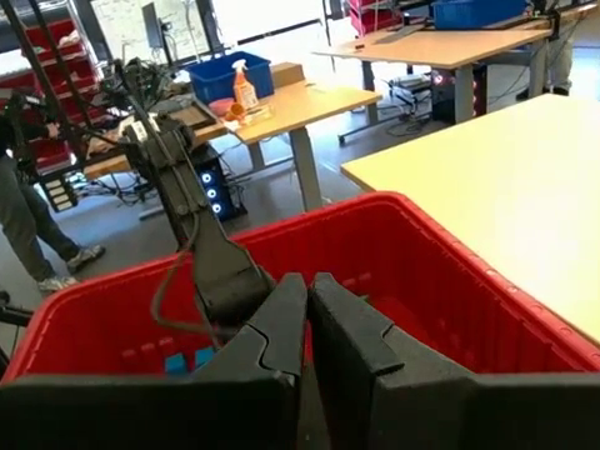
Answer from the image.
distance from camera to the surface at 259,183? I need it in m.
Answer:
3.23 metres
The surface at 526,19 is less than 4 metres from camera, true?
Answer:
Yes
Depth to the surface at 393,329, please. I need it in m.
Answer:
0.07 metres
